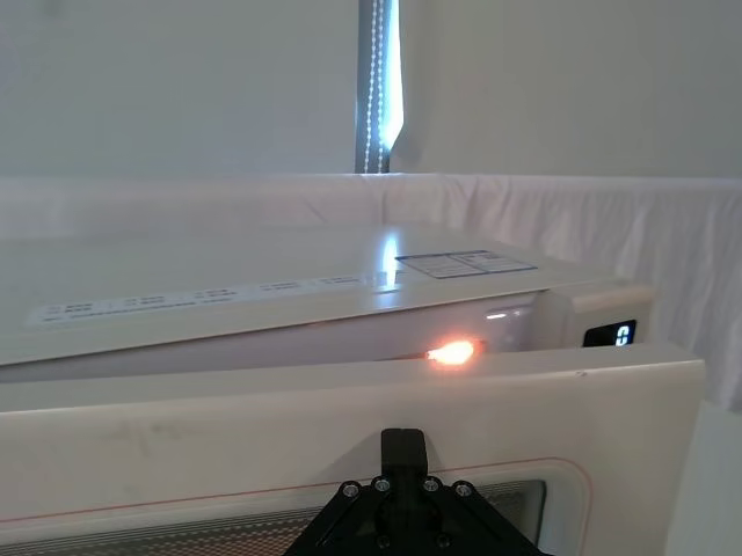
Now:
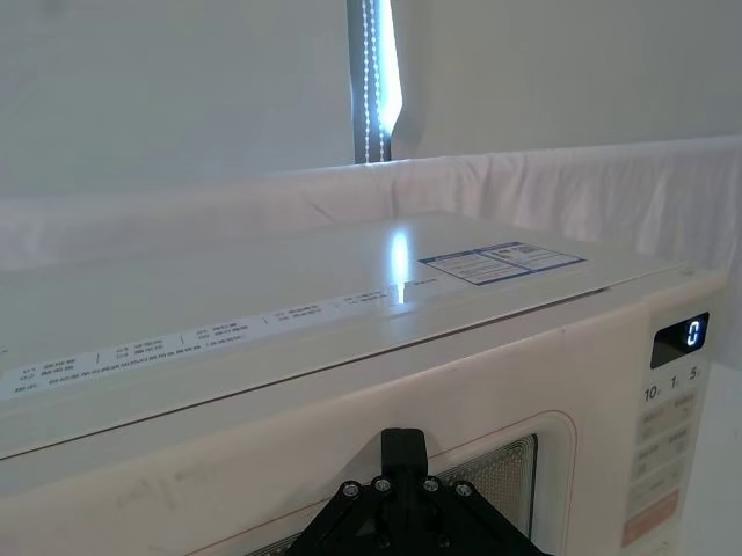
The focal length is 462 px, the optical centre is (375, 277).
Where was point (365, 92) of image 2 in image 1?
[369, 109]
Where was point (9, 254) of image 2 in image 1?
[30, 225]
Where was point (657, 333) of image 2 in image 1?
[588, 331]
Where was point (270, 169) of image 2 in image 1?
[274, 173]
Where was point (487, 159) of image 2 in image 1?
[474, 179]
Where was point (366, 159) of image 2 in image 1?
[365, 171]
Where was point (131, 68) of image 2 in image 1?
[154, 70]
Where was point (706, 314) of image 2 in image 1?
[634, 321]
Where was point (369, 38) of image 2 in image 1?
[376, 61]
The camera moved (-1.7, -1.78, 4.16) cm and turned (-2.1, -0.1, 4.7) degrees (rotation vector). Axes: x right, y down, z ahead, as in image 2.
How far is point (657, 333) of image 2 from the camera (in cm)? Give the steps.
Same point in image 1: (588, 331)
Lens distortion: small
Corrected for the turn = (588, 331) rotated by (2.1, 0.1, -4.7) degrees = (591, 296)
Shift in x = 591 − 657 = -66 px
Pixels from centre = 591 − 375 = 216 px
Depth = (focal length × move right − pixels from centre × move ahead) / shift = (462 × (-1.7) − 216 × 4.16) / (-66) = (-785.4 − 898.56) / (-66) = -1683.96 / (-66) = 25.5 cm
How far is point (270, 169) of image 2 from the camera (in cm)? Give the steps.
Same point in image 1: (274, 173)
Lens distortion: small
Corrected for the turn = (274, 173) rotated by (2.1, 0.1, -4.7) degrees = (265, 164)
Shift in x = 265 − 270 = -5 px, too small to triangulate
Depth by eye ≈ 69.2 cm
